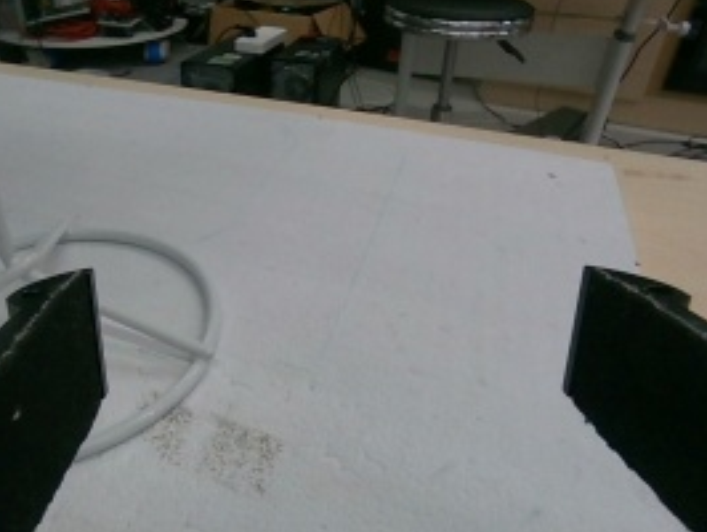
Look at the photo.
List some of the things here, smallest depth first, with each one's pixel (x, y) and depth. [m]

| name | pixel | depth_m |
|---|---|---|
| black power supply box | [219, 67] | 1.534 |
| black power supply box | [306, 70] | 1.642 |

